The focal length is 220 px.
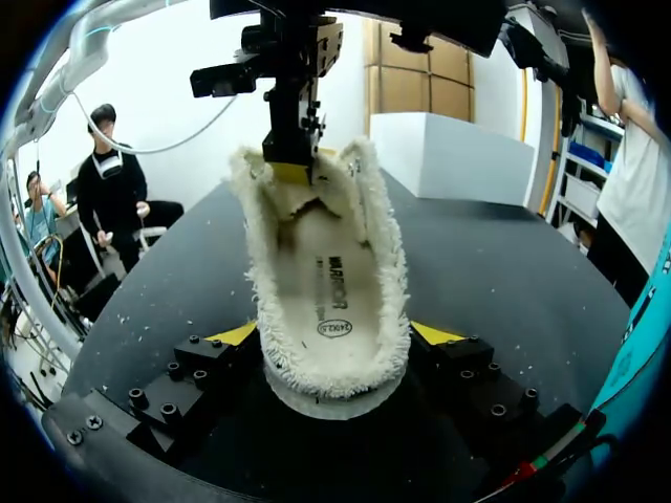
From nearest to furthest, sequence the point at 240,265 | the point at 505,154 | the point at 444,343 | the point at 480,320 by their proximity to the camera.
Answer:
the point at 444,343, the point at 480,320, the point at 240,265, the point at 505,154

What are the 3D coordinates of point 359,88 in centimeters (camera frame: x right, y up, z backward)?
(16.1, 105.0, -118.1)

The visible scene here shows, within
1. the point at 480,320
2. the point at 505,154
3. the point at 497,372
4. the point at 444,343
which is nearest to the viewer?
the point at 497,372

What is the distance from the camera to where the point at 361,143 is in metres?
0.120

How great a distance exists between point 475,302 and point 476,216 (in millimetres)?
203

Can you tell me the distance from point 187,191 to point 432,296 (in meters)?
1.855

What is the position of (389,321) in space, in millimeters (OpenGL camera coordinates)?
(23, -30, -86)

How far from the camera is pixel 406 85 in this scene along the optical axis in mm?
1066

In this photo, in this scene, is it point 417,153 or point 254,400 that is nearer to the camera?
point 254,400

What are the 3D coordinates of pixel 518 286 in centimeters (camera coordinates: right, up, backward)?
(17.7, -3.7, -15.7)

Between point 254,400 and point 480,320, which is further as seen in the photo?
point 480,320

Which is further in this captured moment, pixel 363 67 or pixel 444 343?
pixel 363 67

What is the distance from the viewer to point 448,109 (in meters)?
1.142

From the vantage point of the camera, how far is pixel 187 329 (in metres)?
0.122

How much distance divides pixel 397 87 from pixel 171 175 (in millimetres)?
1772

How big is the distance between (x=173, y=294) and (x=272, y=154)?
14.0cm

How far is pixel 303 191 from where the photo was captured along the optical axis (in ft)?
0.559

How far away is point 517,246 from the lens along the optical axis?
21.7cm

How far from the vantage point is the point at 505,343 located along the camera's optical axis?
110mm

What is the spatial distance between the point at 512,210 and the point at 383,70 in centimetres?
122.9

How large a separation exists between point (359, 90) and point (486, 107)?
0.916m

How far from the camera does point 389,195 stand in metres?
0.344

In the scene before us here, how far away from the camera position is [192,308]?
0.139 metres
